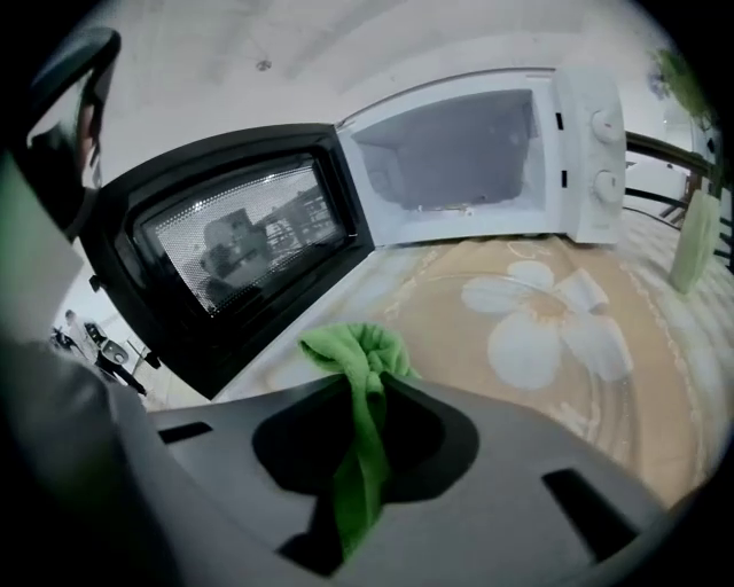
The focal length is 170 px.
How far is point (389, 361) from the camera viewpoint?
0.111 m

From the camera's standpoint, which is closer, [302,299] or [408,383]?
[408,383]

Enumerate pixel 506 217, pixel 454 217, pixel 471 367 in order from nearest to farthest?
pixel 471 367 < pixel 506 217 < pixel 454 217

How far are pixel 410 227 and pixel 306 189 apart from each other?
0.606 ft

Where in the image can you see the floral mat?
[539,327]

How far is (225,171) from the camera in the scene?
13.2 centimetres

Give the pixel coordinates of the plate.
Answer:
(537,358)

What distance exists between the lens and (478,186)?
32.8 cm

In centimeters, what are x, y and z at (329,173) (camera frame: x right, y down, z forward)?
(-6.0, -17.8, 23.7)

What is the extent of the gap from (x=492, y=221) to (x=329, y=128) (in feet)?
0.974

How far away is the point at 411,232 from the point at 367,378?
0.268 metres

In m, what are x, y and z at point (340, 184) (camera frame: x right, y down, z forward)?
(-0.045, -0.165, 0.249)

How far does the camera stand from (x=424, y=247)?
30.3cm

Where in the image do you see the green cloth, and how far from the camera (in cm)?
[358,366], 10.1 cm

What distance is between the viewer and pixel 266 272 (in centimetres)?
19.5

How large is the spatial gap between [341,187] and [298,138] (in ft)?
0.321

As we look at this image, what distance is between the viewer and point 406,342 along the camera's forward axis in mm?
147

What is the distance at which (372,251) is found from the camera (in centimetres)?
32.5

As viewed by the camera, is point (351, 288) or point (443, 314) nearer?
point (443, 314)

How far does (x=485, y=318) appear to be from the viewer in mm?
138
